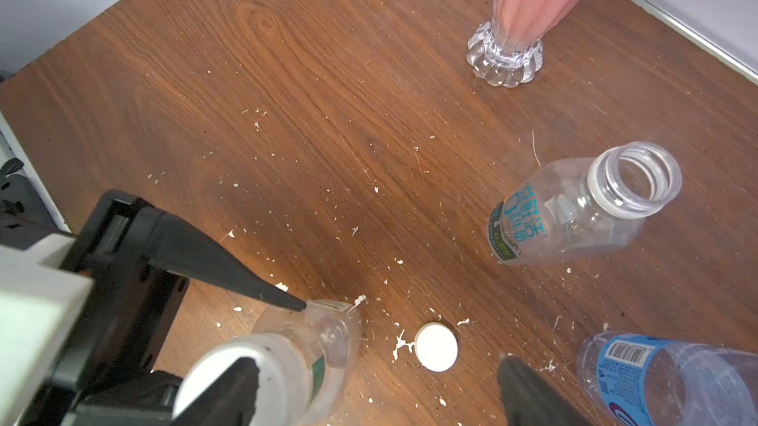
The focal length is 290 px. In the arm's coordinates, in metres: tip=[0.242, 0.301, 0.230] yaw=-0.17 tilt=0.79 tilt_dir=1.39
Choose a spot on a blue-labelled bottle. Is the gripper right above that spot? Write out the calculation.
Blue-labelled bottle: pixel (678, 399)
Going straight down, the gripper lands at: (365, 334)
Gap right in the picture ~ 0.186 m
Gap up in the picture ~ -0.027 m
Picture right, in the arm's axes = (cos(yaw), sin(yaw)) = (cos(-0.17), sin(-0.17)) = (0.986, -0.169)
Picture up, in the arm's axes = (-sin(yaw), cos(yaw)) = (0.169, 0.986)
Move = gap right * picture right + gap up * picture up = 0.186 * (0.986, -0.169) + (-0.027) * (0.169, 0.986) = (0.179, -0.058) m
Goal = tip + move = (0.242, 0.301) + (0.179, -0.058) = (0.421, 0.243) m
Distance to move = sqrt(0.179**2 + (-0.058)**2) = 0.188 m
Lined up (within 0.02 m)? 0.188 >= 0.02, so no
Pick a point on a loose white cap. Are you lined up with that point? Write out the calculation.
Loose white cap: pixel (437, 347)
Going straight down, the gripper lands at: (365, 334)
Gap right in the picture ~ 0.070 m
Gap up in the picture ~ -0.010 m
Picture right, in the arm's axes = (cos(yaw), sin(yaw)) = (cos(-0.17), sin(-0.17)) = (0.986, -0.169)
Picture up, in the arm's axes = (-sin(yaw), cos(yaw)) = (0.169, 0.986)
Move = gap right * picture right + gap up * picture up = 0.070 * (0.986, -0.169) + (-0.010) * (0.169, 0.986) = (0.067, -0.022) m
Goal = tip + move = (0.242, 0.301) + (0.067, -0.022) = (0.309, 0.279) m
Distance to move = sqrt(0.067**2 + (-0.022)**2) = 0.071 m
Lined up (within 0.02 m)? 0.071 >= 0.02, so no
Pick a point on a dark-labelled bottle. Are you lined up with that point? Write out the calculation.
Dark-labelled bottle: pixel (568, 214)
Going straight down, the gripper lands at: (365, 334)
Gap right in the picture ~ 0.132 m
Gap up in the picture ~ 0.077 m
Picture right, in the arm's axes = (cos(yaw), sin(yaw)) = (cos(-0.17), sin(-0.17)) = (0.986, -0.169)
Picture up, in the arm's axes = (-sin(yaw), cos(yaw)) = (0.169, 0.986)
Move = gap right * picture right + gap up * picture up = 0.132 * (0.986, -0.169) + 0.077 * (0.169, 0.986) = (0.143, 0.054) m
Goal = tip + move = (0.242, 0.301) + (0.143, 0.054) = (0.385, 0.355) m
Distance to move = sqrt(0.143**2 + 0.054**2) = 0.153 m
Lined up (within 0.02 m)? 0.153 >= 0.02, so no
